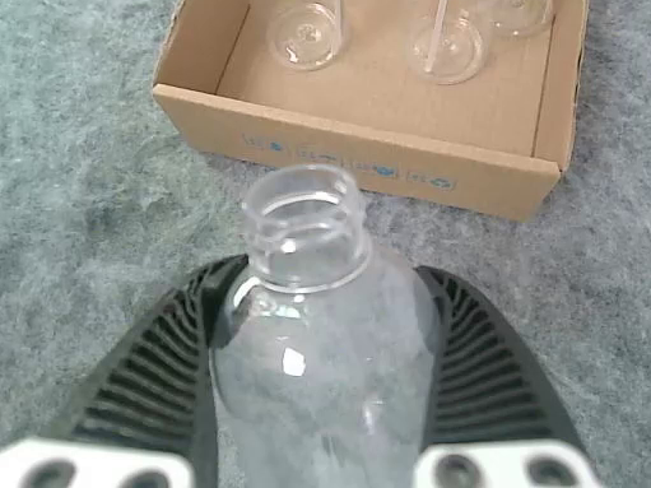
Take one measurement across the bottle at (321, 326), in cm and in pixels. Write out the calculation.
Actual span ≈ 4.4 cm
Edge pixels: (215, 326), (437, 326)
Apparent span = 437 − 215 = 222 px
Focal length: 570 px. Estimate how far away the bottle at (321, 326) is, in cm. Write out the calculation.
Depth = focal length × actual span / apparent span = 570 × 4.4 / 222 = 11.3 cm
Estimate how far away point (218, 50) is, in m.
0.28
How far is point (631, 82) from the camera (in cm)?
27.5
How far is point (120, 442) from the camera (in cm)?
8.2
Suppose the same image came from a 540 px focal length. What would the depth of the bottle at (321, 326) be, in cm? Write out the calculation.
Depth = focal length × actual span / apparent span = 540 × 4.4 / 222 = 10.7 cm
